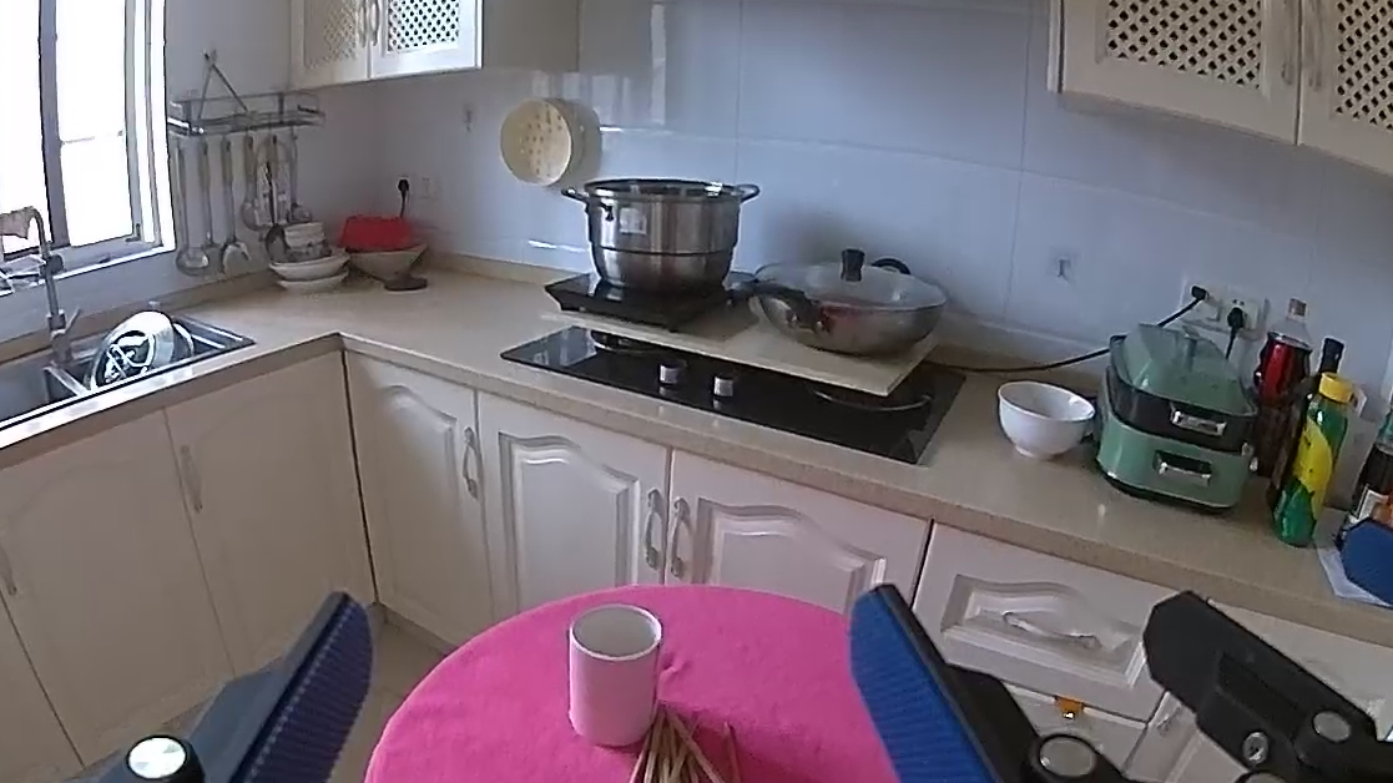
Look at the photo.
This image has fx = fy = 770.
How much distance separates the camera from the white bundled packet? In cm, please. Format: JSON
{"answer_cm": null}
